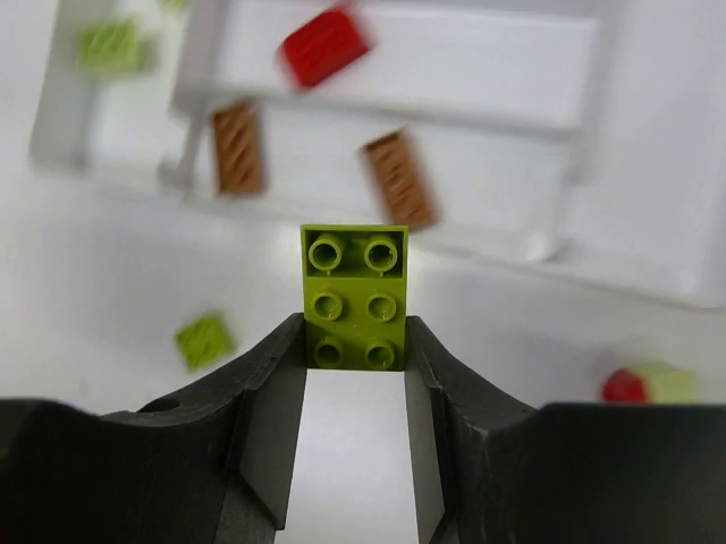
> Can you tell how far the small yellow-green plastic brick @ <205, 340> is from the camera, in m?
0.311
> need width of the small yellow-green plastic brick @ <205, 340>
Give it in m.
0.035
